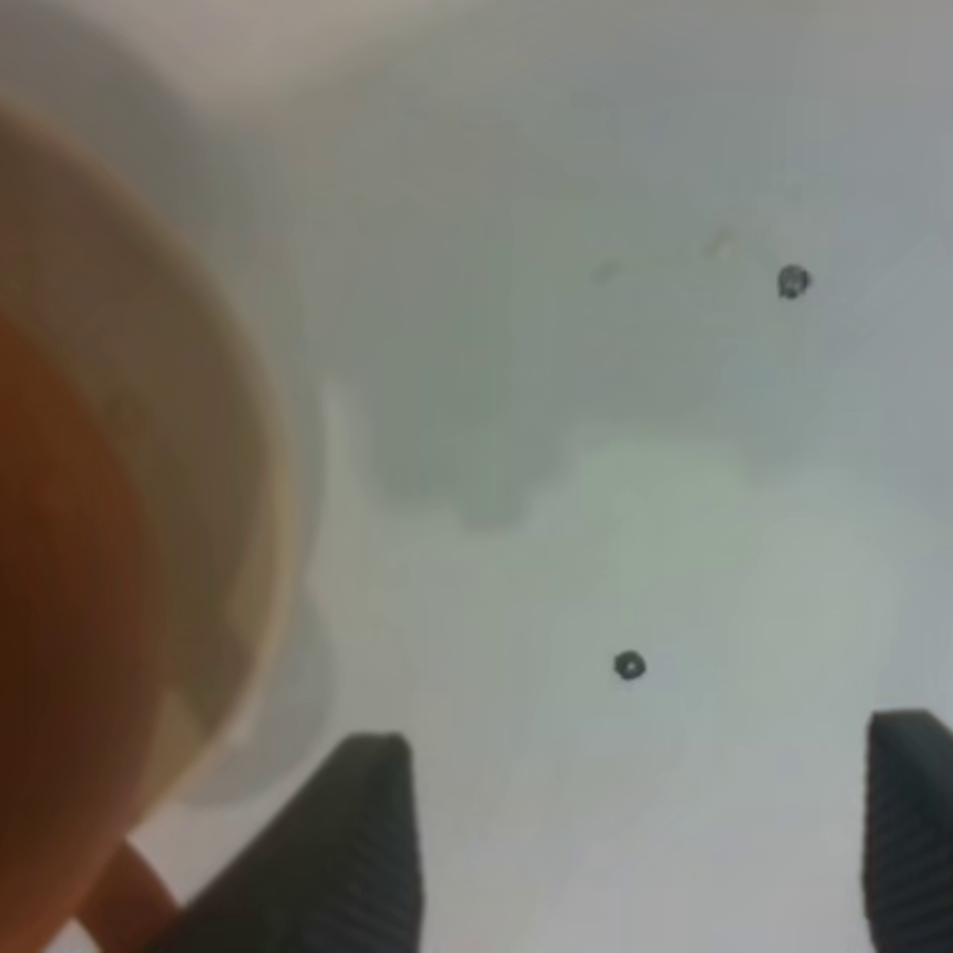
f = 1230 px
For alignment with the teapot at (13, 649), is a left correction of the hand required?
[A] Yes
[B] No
[A]
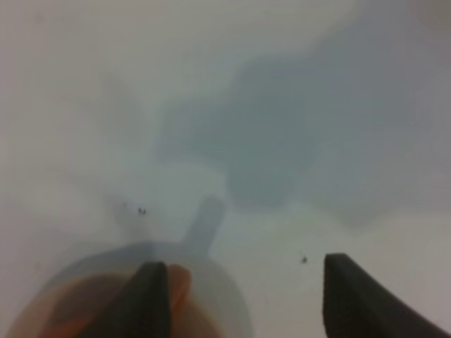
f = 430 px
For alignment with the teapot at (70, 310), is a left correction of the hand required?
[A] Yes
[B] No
[A]
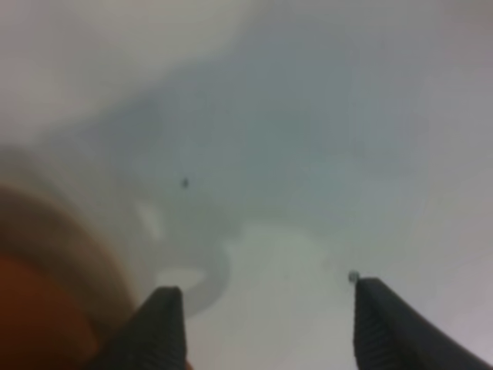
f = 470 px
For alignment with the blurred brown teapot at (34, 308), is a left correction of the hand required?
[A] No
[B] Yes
[B]
